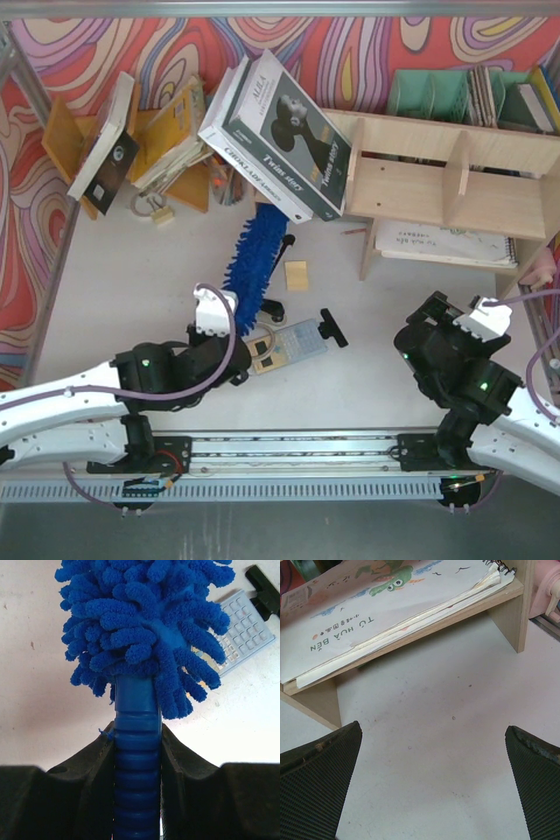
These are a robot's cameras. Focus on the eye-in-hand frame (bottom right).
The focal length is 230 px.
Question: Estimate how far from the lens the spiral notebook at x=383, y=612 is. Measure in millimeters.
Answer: 278 mm

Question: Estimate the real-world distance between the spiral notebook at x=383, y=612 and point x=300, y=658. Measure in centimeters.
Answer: 11.3 cm

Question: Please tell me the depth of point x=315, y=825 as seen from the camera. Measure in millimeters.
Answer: 97 mm

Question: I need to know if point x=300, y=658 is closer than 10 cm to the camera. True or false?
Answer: False

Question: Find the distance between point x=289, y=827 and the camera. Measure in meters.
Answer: 0.081 m

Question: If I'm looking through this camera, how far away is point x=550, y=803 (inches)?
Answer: 3.5 in

